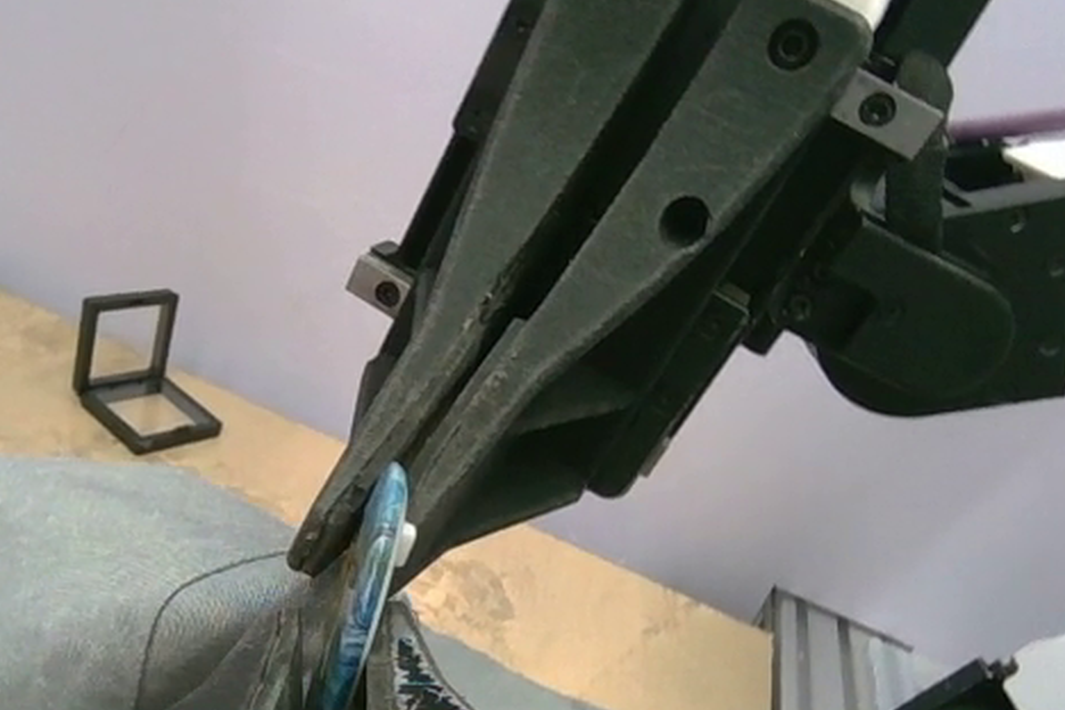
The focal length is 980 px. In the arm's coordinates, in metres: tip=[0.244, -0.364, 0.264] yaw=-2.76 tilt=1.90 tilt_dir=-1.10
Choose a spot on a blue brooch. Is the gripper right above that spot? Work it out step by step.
Blue brooch: pixel (367, 567)
Where the gripper would land: (338, 623)
Offset right in the image ~ -0.001 m
Offset up in the image ~ -0.014 m (measured in the arm's xy plane; from this camera angle, the point appears above the landing spot)
Image right, in the arm's axes = (cos(yaw), sin(yaw)) = (cos(-2.76), sin(-2.76)) = (-0.928, -0.372)
Image up, in the arm's axes = (-sin(yaw), cos(yaw)) = (0.372, -0.928)
Move = offset right * image right + offset up * image up = -0.001 * (-0.928, -0.372) + (-0.014) * (0.372, -0.928) = (-0.004, 0.013) m
Target = tip + move = (0.244, -0.364) + (-0.004, 0.013) = (0.240, -0.351) m
Distance to move = sqrt((-0.004)**2 + 0.013**2) = 0.014 m
Lined up (within 0.02 m)? 0.014 < 0.02, so yes
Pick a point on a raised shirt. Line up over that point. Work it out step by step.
Raised shirt: pixel (26, 588)
Where the gripper would land: (338, 623)
Offset right in the image ~ -0.057 m
Offset up in the image ~ 0.041 m
Image right, in the arm's axes = (cos(yaw), sin(yaw)) = (cos(-2.76), sin(-2.76)) = (-0.928, -0.372)
Image up, in the arm's axes = (-sin(yaw), cos(yaw)) = (0.372, -0.928)
Move = offset right * image right + offset up * image up = -0.057 * (-0.928, -0.372) + 0.041 * (0.372, -0.928) = (0.068, -0.017) m
Target = tip + move = (0.244, -0.364) + (0.068, -0.017) = (0.312, -0.381) m
Distance to move = sqrt(0.068**2 + (-0.017)**2) = 0.070 m
Lined up before the move (within 0.02 m)? 0.070 >= 0.02, so no
